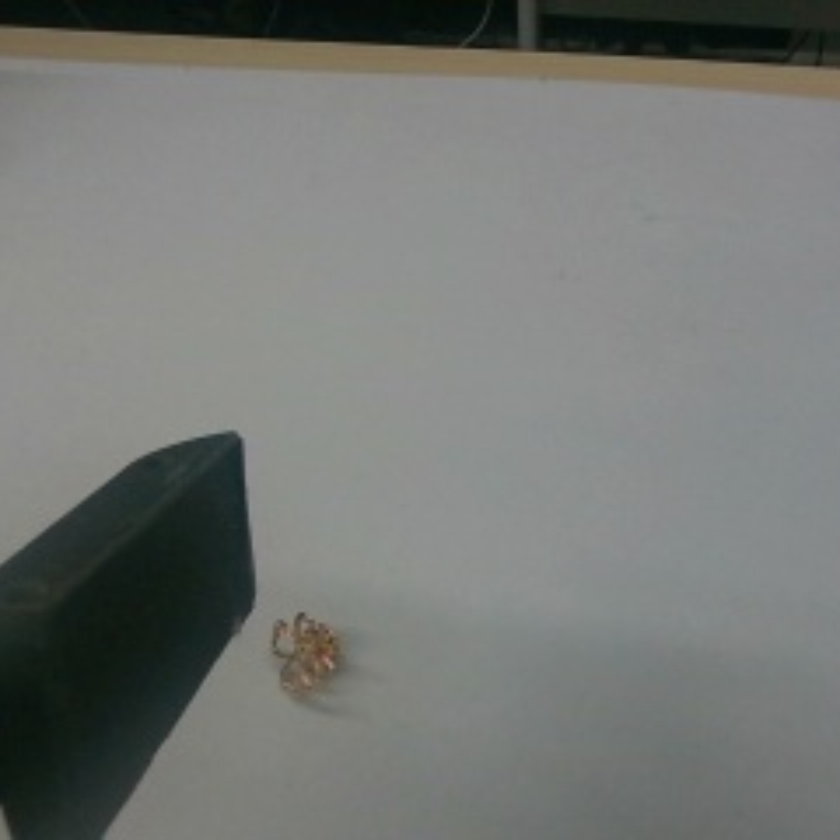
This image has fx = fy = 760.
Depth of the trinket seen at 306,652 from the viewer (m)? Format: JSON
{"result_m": 0.17}

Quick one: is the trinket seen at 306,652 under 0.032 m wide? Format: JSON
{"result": true}

